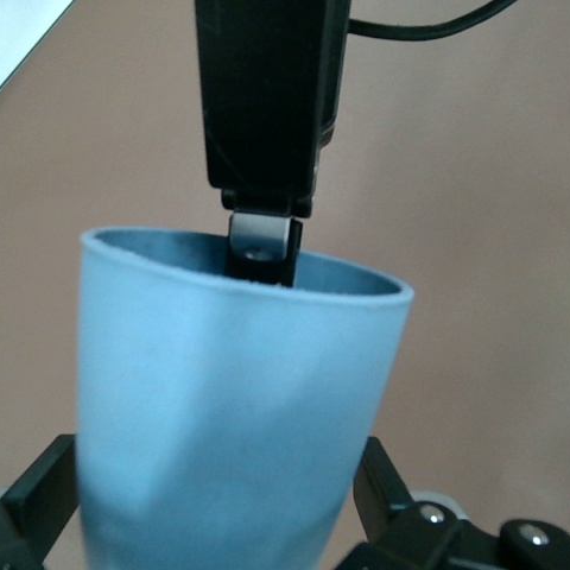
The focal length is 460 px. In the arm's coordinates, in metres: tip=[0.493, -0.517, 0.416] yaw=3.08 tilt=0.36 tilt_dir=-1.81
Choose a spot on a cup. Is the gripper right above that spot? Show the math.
Cup: at (230, 404)
Where the gripper would land: (218, 464)
Gap right in the image ≈ 0.003 m
Gap up in the image ≈ 0.019 m
Image right, in the arm's axes = (cos(yaw), sin(yaw)) = (cos(3.08), sin(3.08)) = (-0.998, 0.062)
Image up, in the arm's axes = (-sin(yaw), cos(yaw)) = (-0.062, -0.998)
Move = gap right × image right + gap up × image up = 0.003 × (-0.998, 0.062) + 0.019 × (-0.062, -0.998) = (-0.004, -0.019) m
Target = tip + move = (0.493, -0.517) + (-0.004, -0.019) = (0.489, -0.536) m
Length of the move = √((-0.004)² + (-0.019)²) = 0.019 m
Lined up (within 0.02 m)? 0.019 < 0.02, so yes
